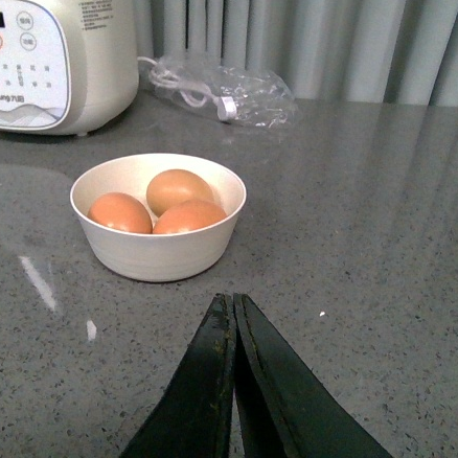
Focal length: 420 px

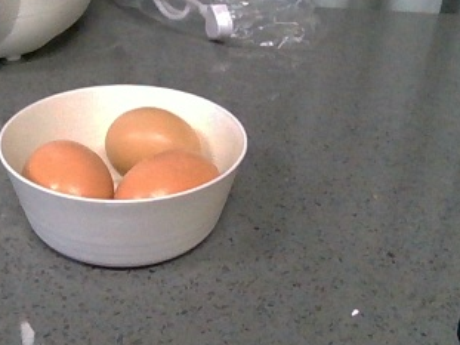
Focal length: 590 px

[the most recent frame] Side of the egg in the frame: left.
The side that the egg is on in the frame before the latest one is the left.
